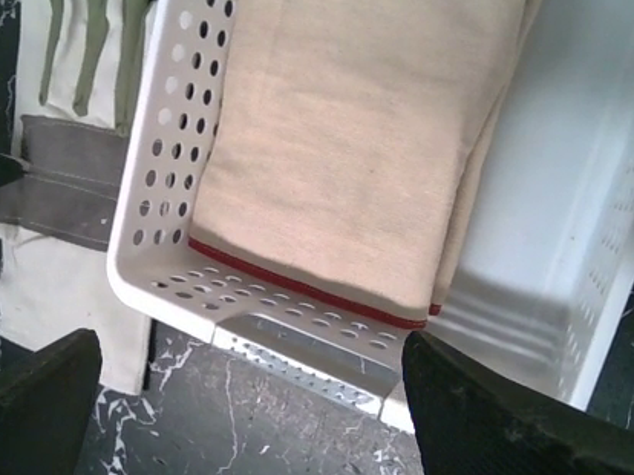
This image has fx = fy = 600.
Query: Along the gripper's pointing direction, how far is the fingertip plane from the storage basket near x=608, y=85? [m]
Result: It's 0.147 meters.
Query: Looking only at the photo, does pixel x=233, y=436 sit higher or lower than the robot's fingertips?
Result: Pixel x=233, y=436 is lower in the photo.
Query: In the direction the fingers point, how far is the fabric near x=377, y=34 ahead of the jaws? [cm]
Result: Close to 16.8 centimeters.
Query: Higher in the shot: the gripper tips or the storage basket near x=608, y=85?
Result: The storage basket near x=608, y=85 is higher in the shot.
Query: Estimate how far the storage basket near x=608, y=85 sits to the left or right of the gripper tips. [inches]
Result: For the storage basket near x=608, y=85: 6.1 inches right.
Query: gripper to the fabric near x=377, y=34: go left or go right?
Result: Right, judging by the image.
